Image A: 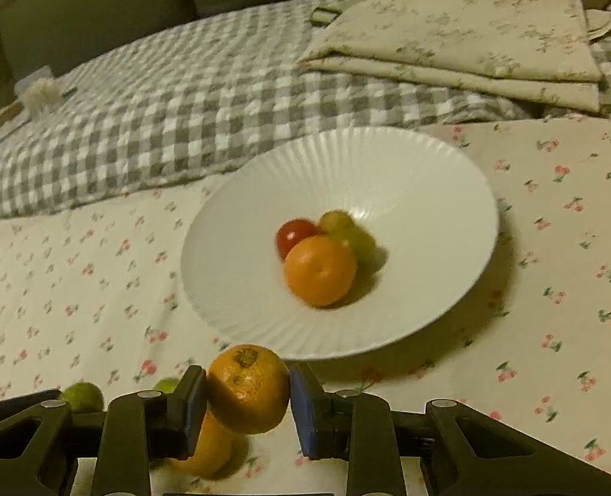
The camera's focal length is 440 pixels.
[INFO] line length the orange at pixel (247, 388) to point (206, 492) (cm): 13
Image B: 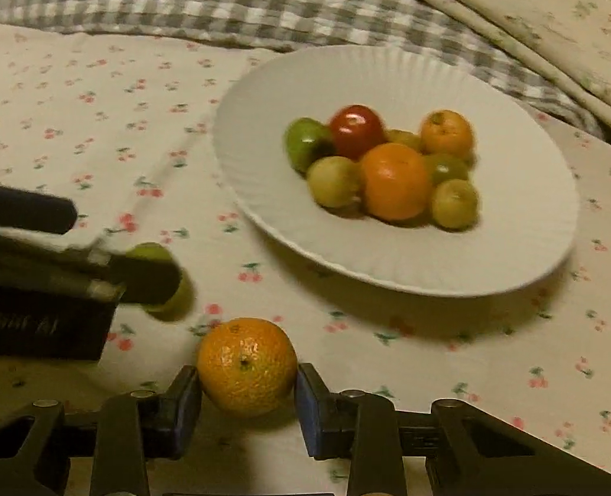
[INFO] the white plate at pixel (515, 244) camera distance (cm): 21
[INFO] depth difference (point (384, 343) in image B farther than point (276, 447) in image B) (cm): 3
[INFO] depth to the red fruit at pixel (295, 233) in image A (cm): 29
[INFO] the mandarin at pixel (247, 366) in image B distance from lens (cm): 13
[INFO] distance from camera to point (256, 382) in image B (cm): 13
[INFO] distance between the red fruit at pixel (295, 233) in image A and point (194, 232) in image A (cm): 8
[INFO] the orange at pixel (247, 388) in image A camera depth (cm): 13
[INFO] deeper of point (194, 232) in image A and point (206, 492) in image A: point (194, 232) in image A
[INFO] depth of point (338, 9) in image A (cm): 57
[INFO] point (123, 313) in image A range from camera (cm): 33
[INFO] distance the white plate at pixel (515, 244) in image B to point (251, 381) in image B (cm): 16
